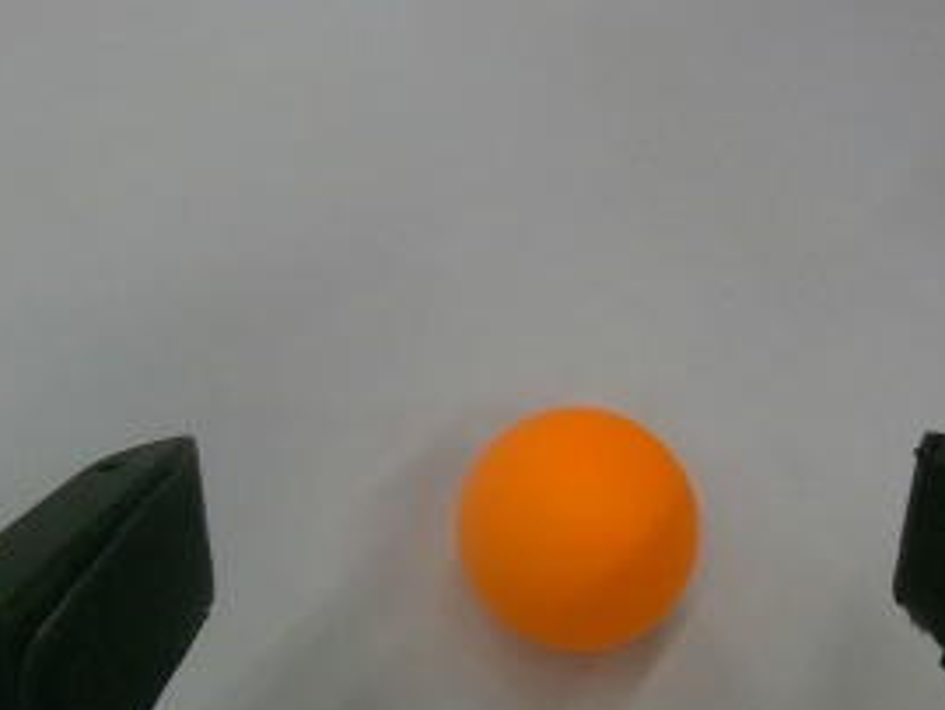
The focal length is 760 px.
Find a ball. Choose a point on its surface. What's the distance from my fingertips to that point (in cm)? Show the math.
Where the fingertips would meet: at (545, 463), depth ≈ 11.2 cm
Ball: at (579, 529), depth ≈ 11.0 cm
Ahead = object depth − fingertip depth = 11.0 − 11.2 = -0.2 cm
Right of the fingertips ≈ 0.5 cm
Down from the fingertips ≈ 1.0 cm
Straight-line distance = √(ahead² + right² + down²) = √((-0.2)² + 0.5² + 1.0²) = 1.1 cm
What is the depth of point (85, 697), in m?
0.07
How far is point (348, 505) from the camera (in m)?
0.14
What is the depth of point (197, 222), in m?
0.18
